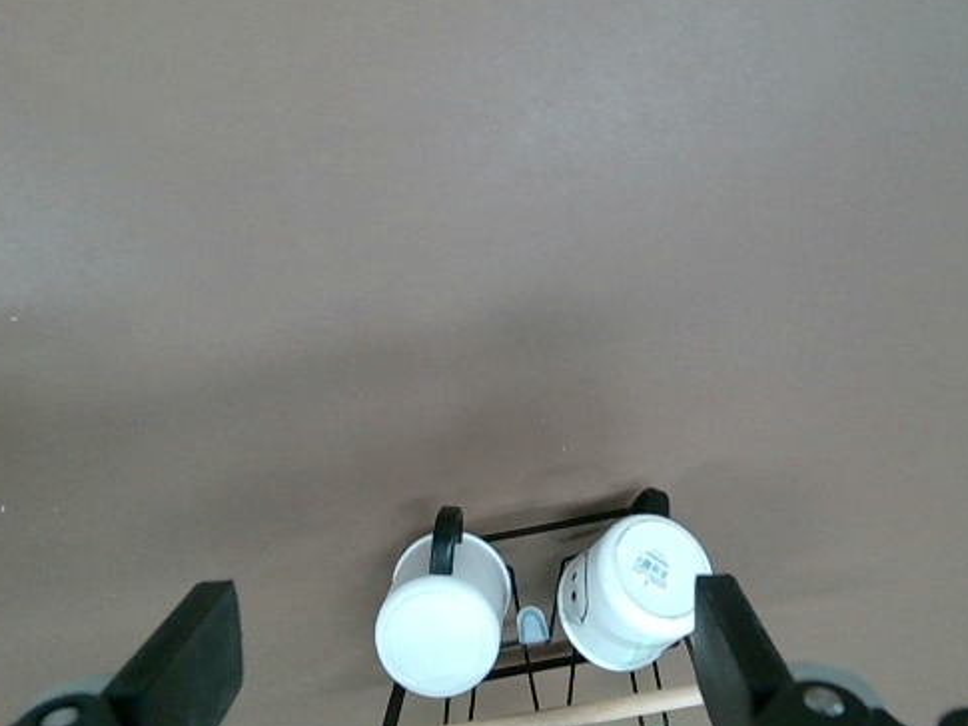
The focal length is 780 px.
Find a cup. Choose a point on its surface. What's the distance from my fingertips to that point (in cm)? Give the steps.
Where the fingertips would meet: pixel (469, 591), depth ~ 16.4 cm
Cup: pixel (627, 595), depth ~ 51.7 cm
Ahead = object depth - fingertip depth = 51.7 - 16.4 = 35.3 cm
Right of the fingertips ~ 8.3 cm
Down from the fingertips ~ 13.2 cm
Distance = sqrt(ahead**2 + right**2 + down**2) = sqrt(35.3**2 + 8.3**2 + 13.2**2) = 38.6 cm
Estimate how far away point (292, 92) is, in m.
0.618
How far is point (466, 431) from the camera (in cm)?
65.3
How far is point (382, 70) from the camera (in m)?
0.614
